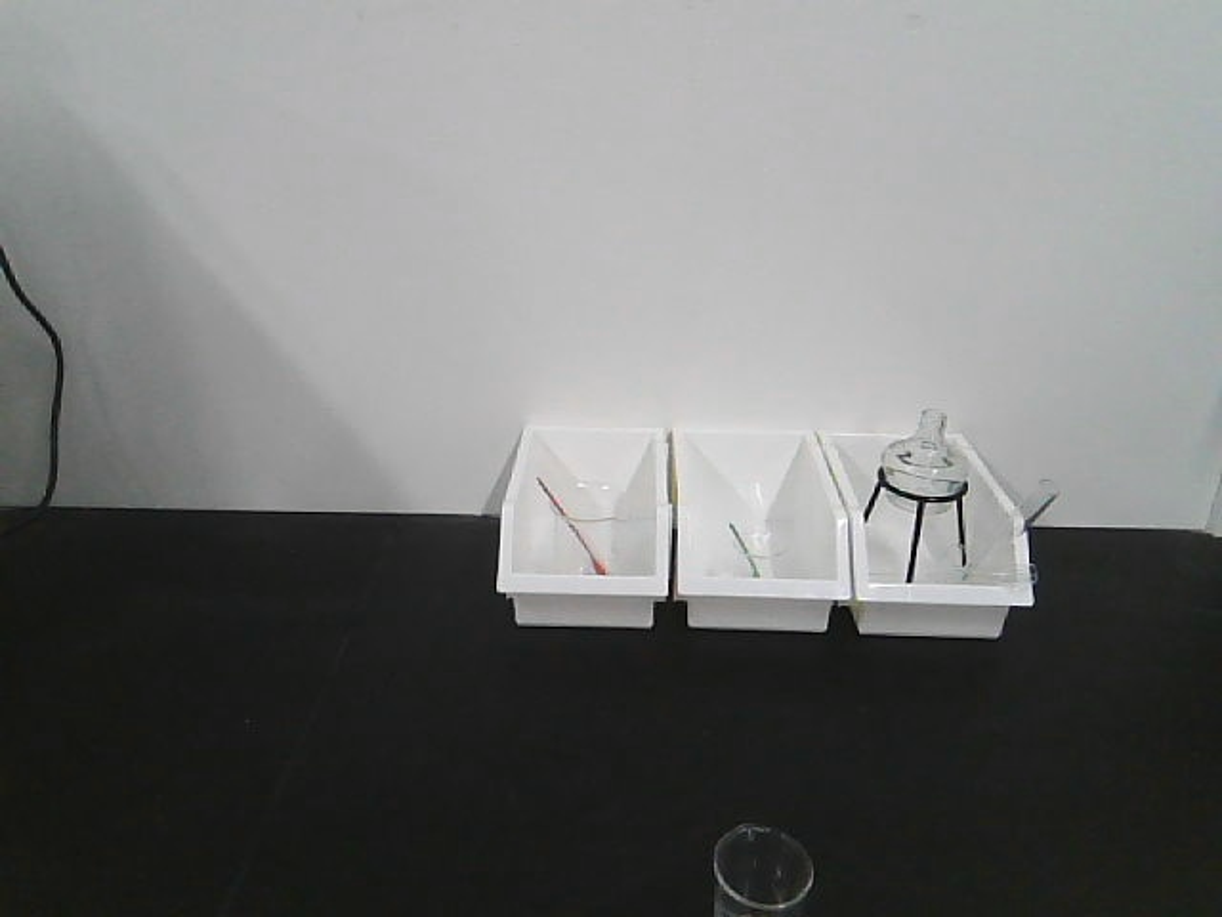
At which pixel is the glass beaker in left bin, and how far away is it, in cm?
(587, 511), 104.1 cm
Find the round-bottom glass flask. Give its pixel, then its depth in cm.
(923, 470), 90.1 cm
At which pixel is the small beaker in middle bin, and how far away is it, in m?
(751, 549), 0.979 m
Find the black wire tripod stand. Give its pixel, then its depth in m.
(959, 497), 0.945 m
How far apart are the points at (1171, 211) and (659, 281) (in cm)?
50.0
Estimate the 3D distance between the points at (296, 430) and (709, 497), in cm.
46.4
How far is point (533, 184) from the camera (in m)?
0.93
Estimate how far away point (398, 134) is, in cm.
91.4
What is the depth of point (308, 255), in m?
0.97
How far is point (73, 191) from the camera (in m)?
0.94
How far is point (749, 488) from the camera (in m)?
1.03
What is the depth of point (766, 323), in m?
0.97
